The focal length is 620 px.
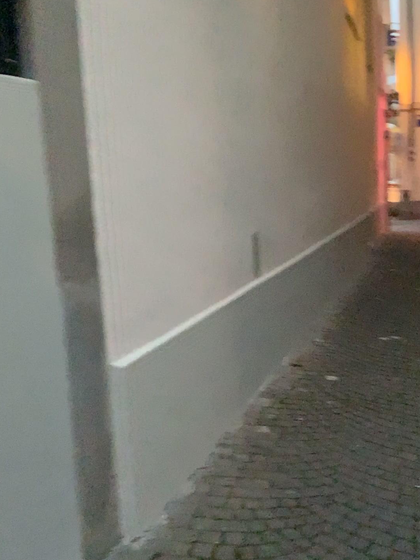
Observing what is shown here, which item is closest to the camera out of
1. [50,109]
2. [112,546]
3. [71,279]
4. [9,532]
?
[9,532]

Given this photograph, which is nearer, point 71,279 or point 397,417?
point 71,279

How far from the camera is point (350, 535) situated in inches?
90.5

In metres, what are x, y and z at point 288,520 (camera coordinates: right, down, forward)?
(0.30, 0.91, 2.39)

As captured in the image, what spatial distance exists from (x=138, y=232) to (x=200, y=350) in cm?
82

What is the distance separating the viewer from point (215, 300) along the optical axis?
330 cm

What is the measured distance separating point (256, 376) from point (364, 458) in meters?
1.13

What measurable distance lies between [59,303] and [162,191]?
2.84 feet

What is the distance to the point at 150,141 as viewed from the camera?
8.40 ft

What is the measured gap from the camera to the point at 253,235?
4.06 m

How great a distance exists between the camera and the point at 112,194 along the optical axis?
7.38 ft

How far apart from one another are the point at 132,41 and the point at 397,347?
3.23 metres

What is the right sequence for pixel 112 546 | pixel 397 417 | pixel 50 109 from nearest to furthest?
pixel 50 109
pixel 112 546
pixel 397 417

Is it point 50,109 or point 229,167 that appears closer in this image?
point 50,109

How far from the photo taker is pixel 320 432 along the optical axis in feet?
10.6

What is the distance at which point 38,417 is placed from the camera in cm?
191

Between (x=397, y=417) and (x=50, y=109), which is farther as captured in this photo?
(x=397, y=417)

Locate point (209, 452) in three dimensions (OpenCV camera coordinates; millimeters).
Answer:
(-4, 818, 2982)

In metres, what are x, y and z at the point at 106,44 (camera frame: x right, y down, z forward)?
(-0.37, -0.84, 2.20)

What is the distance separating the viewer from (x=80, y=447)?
6.87ft

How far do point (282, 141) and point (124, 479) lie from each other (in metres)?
3.19

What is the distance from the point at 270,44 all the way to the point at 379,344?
238 cm

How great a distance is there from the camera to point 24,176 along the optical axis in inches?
71.4
